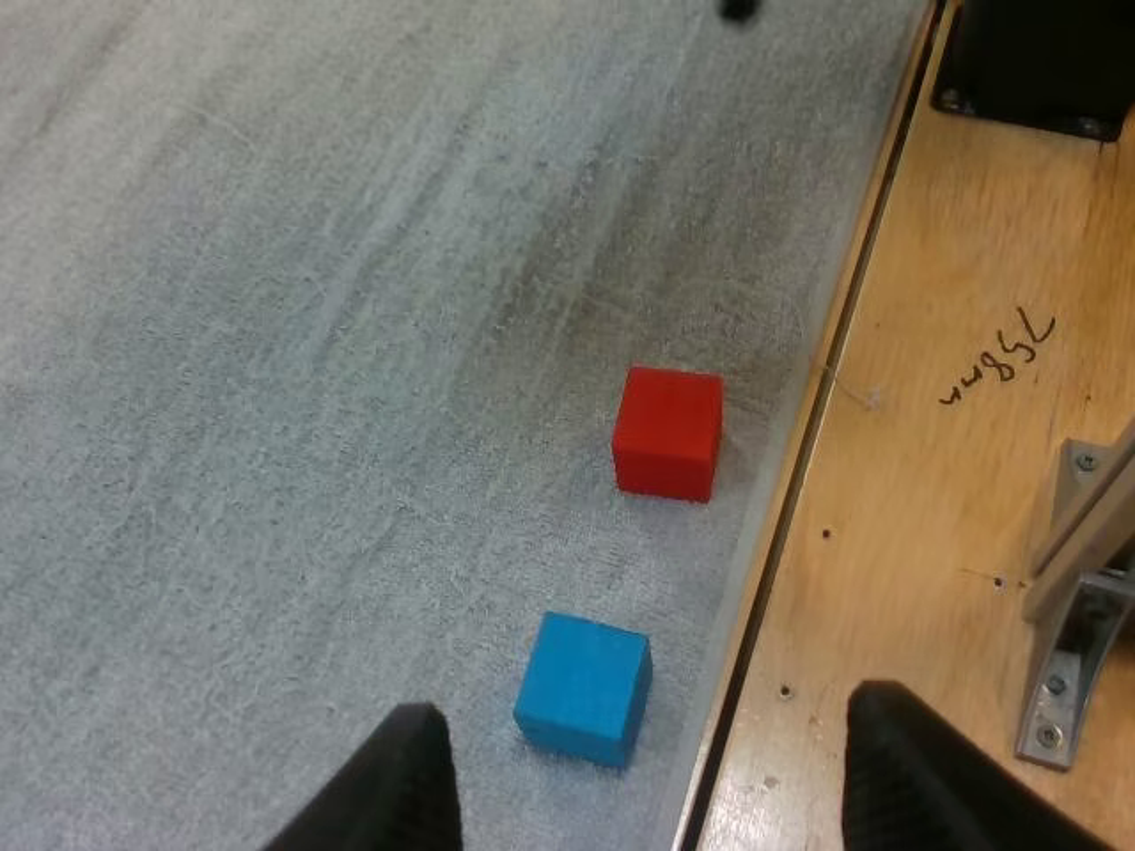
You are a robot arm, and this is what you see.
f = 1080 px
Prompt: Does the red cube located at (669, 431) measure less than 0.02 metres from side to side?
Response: No

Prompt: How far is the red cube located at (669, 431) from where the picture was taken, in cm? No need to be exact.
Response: Around 43 centimetres

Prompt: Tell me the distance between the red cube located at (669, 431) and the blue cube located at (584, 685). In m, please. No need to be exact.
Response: Around 0.11 metres

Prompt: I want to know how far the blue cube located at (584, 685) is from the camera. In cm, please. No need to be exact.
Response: Around 38 centimetres

